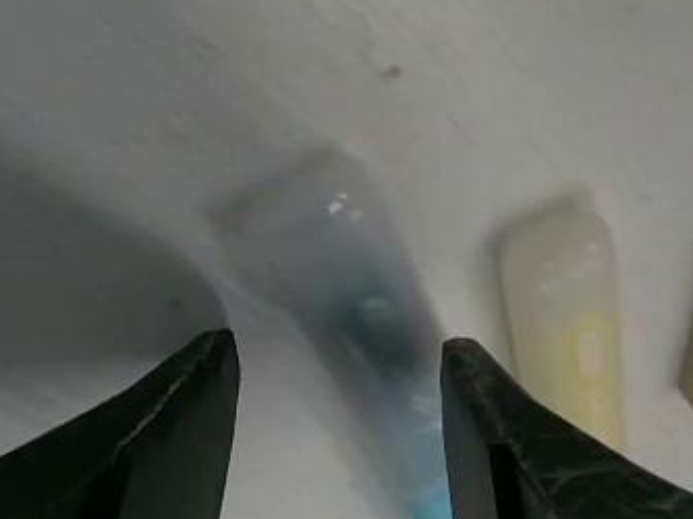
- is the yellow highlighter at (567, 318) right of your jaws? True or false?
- True
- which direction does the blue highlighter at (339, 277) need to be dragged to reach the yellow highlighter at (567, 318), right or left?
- Right
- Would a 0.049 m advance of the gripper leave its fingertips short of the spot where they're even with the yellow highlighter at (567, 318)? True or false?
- False
